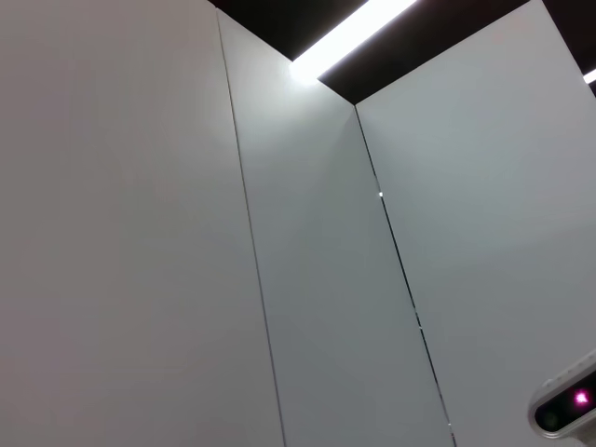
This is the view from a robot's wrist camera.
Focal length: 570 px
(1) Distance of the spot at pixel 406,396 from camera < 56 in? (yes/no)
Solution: yes
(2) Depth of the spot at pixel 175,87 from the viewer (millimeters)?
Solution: 752 mm
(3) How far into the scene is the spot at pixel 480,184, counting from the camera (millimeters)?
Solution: 1061 mm
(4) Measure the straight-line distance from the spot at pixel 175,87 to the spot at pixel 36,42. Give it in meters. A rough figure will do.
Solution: 0.20 m
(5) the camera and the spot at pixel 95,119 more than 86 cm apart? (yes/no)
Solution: no
